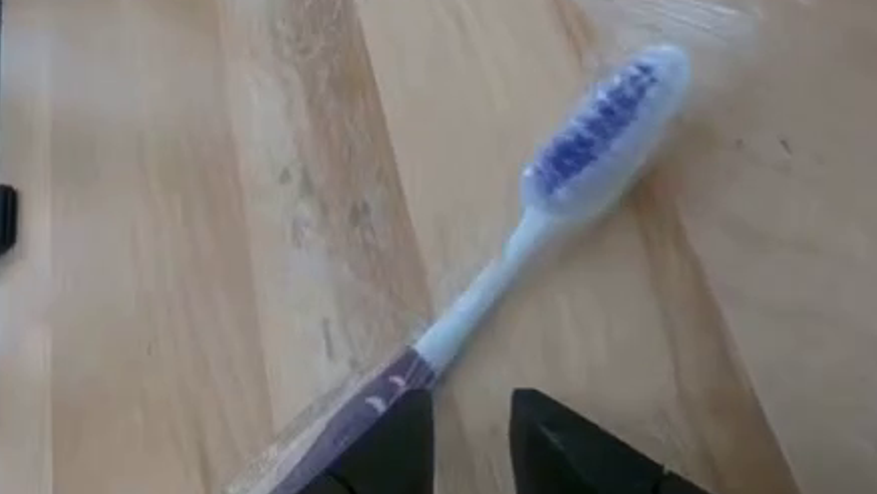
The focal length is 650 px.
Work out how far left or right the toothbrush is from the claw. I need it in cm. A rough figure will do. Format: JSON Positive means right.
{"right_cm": 2}
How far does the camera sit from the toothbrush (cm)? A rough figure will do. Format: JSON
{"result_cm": 11}
